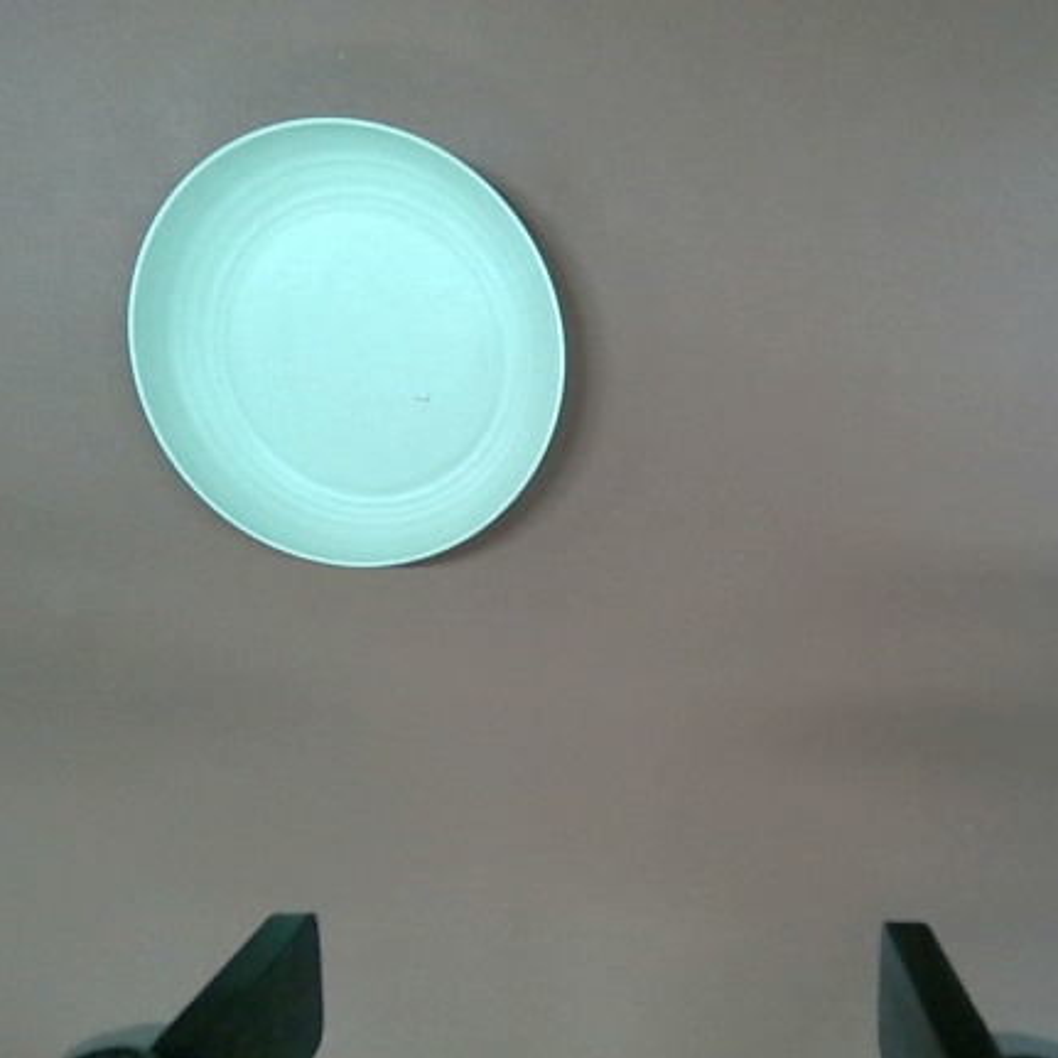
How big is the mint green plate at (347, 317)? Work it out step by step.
True size ≈ 22.7 cm
Edges: (347, 121), (347, 563)
Size in the image = 563 − 121 = 442 px
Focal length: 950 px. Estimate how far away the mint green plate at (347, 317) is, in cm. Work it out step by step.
Distance = focal length × true size ÷ size in the image = 950 × 22.7 ÷ 442 = 48.8 cm
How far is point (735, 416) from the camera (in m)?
0.524
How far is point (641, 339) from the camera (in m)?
0.515
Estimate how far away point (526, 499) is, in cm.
53.6
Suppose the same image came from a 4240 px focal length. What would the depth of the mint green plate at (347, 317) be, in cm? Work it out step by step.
Distance = focal length × true size ÷ size in the image = 4240 × 22.7 ÷ 442 = 217.8 cm
